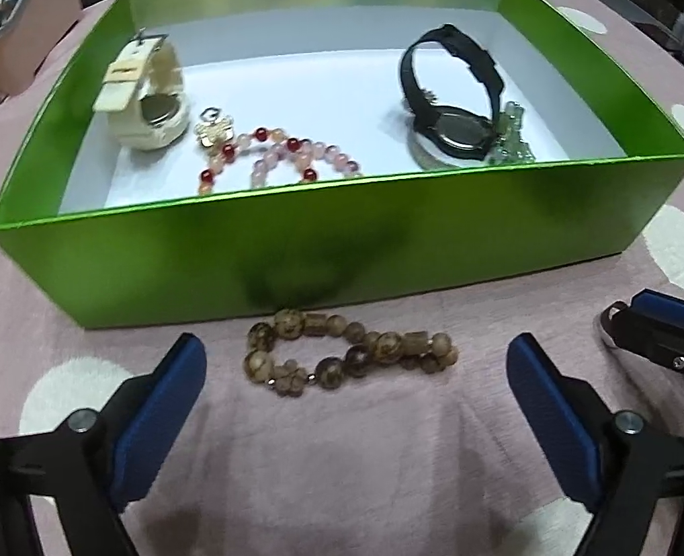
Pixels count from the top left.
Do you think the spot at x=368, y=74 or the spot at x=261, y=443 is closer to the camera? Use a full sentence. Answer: Checking the spot at x=368, y=74 against the spot at x=261, y=443, the one with less depth is the spot at x=261, y=443.
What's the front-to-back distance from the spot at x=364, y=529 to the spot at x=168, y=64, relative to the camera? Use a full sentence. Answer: Along the viewing axis, the spot at x=168, y=64 lies beyond the spot at x=364, y=529 by 0.080 m.
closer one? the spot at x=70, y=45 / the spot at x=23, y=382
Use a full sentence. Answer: Between the spot at x=70, y=45 and the spot at x=23, y=382, the lens is nearest to the spot at x=23, y=382.
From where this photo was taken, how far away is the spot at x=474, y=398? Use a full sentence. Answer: The z-distance from the camera to the spot at x=474, y=398 is 0.152 m.
